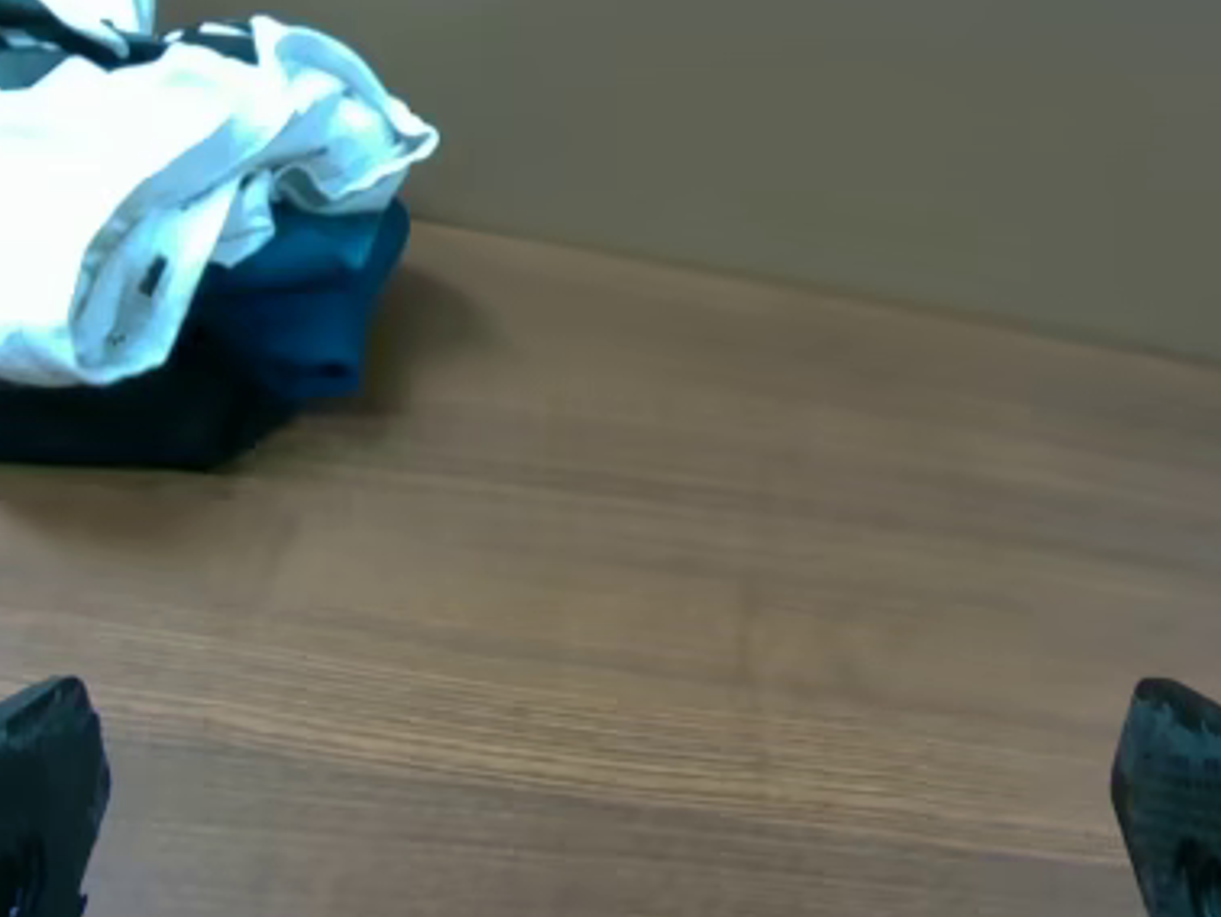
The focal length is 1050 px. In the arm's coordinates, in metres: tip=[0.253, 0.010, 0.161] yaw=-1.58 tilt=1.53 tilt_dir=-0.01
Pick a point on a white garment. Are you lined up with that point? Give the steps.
White garment: pixel (88, 146)
Going straight down, the gripper lands: below the image
Offset right in the image ≈ -0.162 m
Offset up in the image ≈ 0.259 m
Image right, in the arm's axes = (cos(yaw), sin(yaw)) = (cos(-1.58), sin(-1.58)) = (-0.009, -1.000)
Image up, in the arm's axes = (-sin(yaw), cos(yaw)) = (1.000, -0.009)
Move = offset right * image right + offset up * image up = -0.162 * (-0.009, -1.000) + 0.259 * (1.000, -0.009) = (0.260, 0.160) m
New position = tip + move = (0.253, 0.010) + (0.260, 0.160) = (0.513, 0.170) m
Length of the move = sqrt(0.260^2 + 0.160^2) = 0.305 m
Lined up (within 0.02 m)? 0.305 >= 0.02, so no
